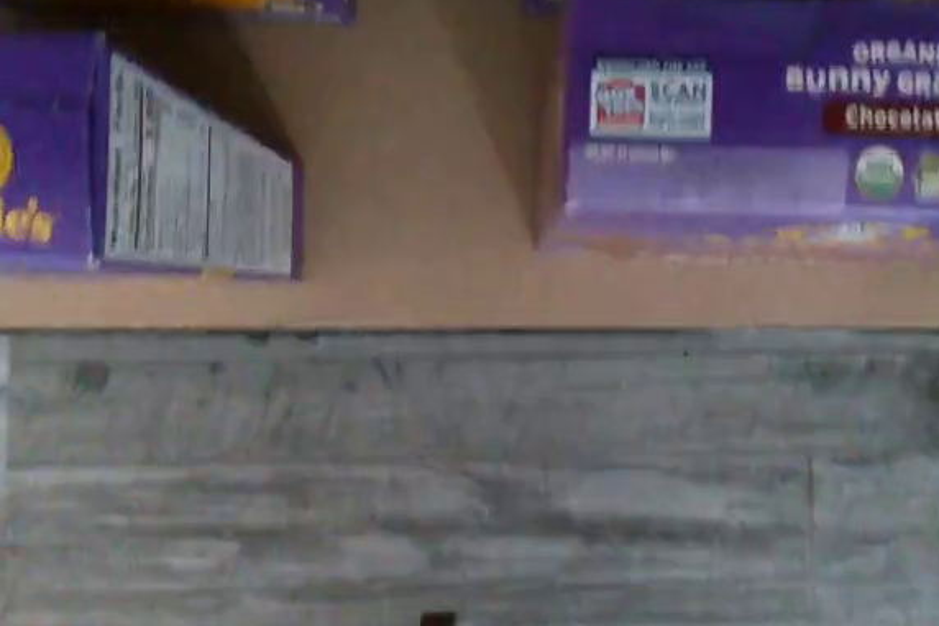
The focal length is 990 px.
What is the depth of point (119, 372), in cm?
46.0
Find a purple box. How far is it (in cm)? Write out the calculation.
Location: (122, 178)
Endpoints: (151, 74), (151, 270)
Size in the image = 270 − 74 = 196 px
Actual size ≈ 4.4 cm
Depth = focal length × actual size / size in the image = 990 × 4.4 / 196 = 22.2 cm
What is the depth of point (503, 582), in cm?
46.2
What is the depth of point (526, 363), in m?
0.469
